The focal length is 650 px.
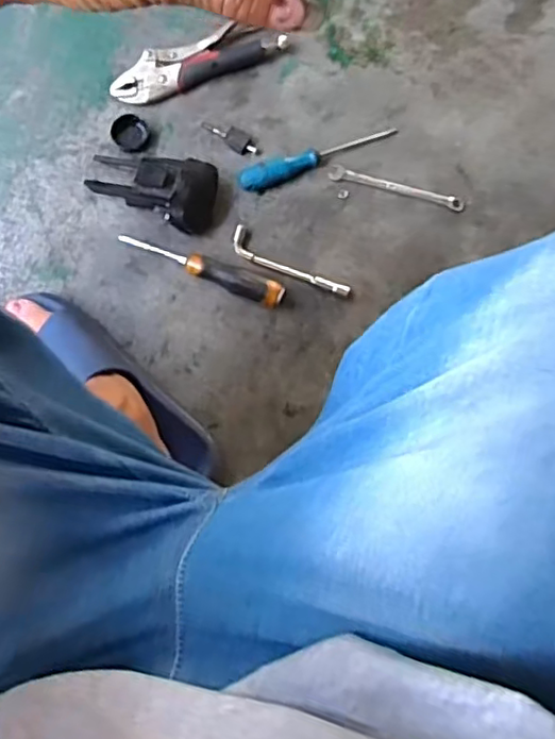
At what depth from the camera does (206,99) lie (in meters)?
0.747

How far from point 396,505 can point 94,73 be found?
0.652 m

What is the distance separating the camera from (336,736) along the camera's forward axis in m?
0.307

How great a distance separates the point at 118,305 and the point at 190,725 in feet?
1.556

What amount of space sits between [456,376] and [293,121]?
0.533m

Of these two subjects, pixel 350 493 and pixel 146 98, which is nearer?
pixel 350 493

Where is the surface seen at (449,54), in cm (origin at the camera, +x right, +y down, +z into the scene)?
(20.8, -38.6, 77.3)

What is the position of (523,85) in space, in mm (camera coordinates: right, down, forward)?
(295, -346, 781)

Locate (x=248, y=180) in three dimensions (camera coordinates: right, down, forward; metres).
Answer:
(-0.035, -0.219, 0.724)

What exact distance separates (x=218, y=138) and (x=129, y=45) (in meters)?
0.169

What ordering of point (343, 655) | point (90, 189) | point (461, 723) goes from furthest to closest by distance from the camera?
point (90, 189) → point (343, 655) → point (461, 723)

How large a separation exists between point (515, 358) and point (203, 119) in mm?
569

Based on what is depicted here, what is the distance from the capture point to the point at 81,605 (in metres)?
0.379

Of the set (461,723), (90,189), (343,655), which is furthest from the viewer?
(90,189)

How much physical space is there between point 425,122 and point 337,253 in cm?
20.2

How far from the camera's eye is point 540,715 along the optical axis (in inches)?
11.14

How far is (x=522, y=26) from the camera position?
2.626ft

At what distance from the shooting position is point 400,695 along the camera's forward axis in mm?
319

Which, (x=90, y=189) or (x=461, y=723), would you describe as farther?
(x=90, y=189)

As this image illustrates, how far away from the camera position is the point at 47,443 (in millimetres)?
359

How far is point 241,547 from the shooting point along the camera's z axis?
37.2cm

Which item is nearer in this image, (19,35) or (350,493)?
(350,493)

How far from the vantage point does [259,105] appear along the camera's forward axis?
0.750 m
